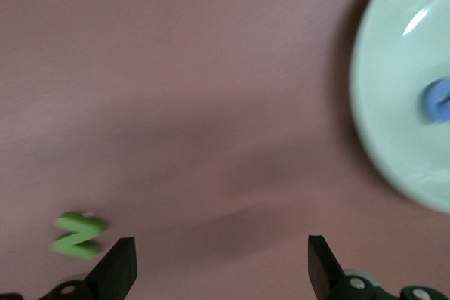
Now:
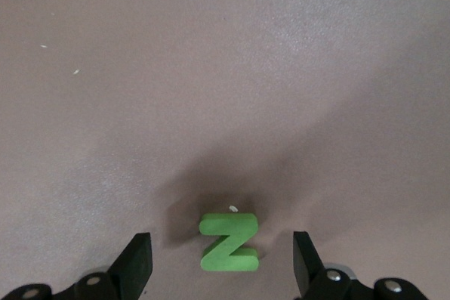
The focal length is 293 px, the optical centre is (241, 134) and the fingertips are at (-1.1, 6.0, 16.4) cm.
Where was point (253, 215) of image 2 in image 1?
[100, 223]
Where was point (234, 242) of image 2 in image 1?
[79, 238]
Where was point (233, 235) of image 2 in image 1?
[80, 233]
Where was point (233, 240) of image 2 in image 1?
[79, 236]
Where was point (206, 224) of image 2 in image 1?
[62, 221]
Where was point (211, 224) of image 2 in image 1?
[65, 221]
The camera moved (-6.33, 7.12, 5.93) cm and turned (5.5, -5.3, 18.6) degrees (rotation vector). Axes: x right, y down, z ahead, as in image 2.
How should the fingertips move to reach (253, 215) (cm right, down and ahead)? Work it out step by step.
Same point in image 1: (100, 223)
Lens distortion: small
Without the rotation = (100, 223) rotated by (-5.5, 5.3, -18.6) degrees = (167, 287)
Disparity in x = 167 - 253 = -86 px
Pixels from centre = 167 - 241 = -74 px
Depth = (focal length · move right - pixels from centre · move ahead) / disparity = (293 · (-6.33) - (-74) · 5.93) / (-86) = (-1854.69 - (-438.82)) / (-86) = -1415.87 / (-86) = 16.5 cm
Right of the camera = (x - centre x) · depth / focal length = (253 - 241) · 16.5 / 293 = 0.7 cm
Down from the camera = (y - centre y) · depth / focal length = (215 - 134) · 16.5 / 293 = 4.6 cm
Offset = (right, down, depth) - fingertips = (0.7, 4.6, 16.5) - (-1.1, 6.0, 16.4) = (1.8, -1.4, 0.1) cm
Between the fingers? maybe
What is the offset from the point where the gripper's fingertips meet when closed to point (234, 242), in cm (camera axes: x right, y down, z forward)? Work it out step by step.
Same point in image 1: (79, 238)
Lens distortion: small
Without the rotation = (79, 238) rotated by (-5.5, 5.3, -18.6) degrees = (151, 309)
Disparity in x = 151 - 234 = -83 px
Pixels from centre = 151 - 241 = -90 px
Depth = (focal length · move right - pixels from centre · move ahead) / disparity = (293 · (-6.33) - (-90) · 5.93) / (-83) = (-1854.69 - (-533.7)) / (-83) = -1320.99 / (-83) = 15.9 cm
Right of the camera = (x - centre x) · depth / focal length = (234 - 241) · 15.9 / 293 = -0.4 cm
Down from the camera = (y - centre y) · depth / focal length = (242 - 134) · 15.9 / 293 = 5.9 cm
Offset = (right, down, depth) - fingertips = (-0.4, 5.9, 15.9) - (-1.1, 6.0, 16.4) = (0.7, -0.1, -0.5) cm
Between the fingers? yes
